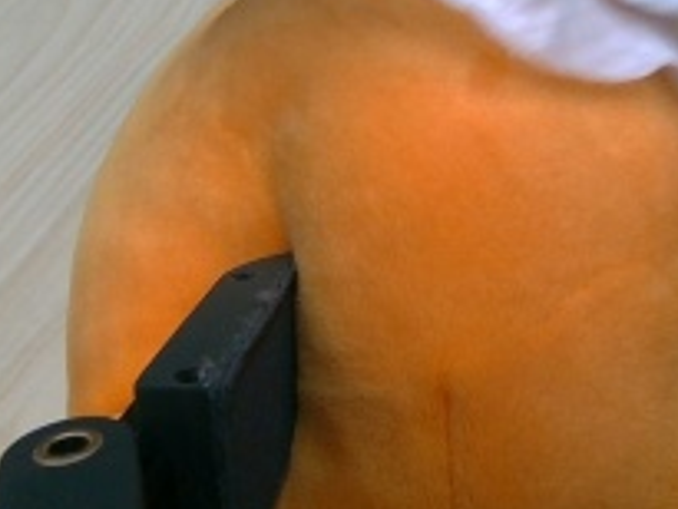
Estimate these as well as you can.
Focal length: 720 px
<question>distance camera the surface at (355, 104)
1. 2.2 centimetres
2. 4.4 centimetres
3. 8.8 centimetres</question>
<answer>3.</answer>
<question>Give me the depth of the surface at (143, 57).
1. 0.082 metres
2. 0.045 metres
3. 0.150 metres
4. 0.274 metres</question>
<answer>4.</answer>
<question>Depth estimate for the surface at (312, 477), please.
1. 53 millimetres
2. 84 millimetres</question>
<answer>2.</answer>
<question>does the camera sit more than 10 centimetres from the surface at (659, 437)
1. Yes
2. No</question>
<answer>2.</answer>
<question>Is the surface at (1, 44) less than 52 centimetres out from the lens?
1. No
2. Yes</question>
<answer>2.</answer>
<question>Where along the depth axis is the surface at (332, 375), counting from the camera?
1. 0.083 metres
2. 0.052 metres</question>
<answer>1.</answer>
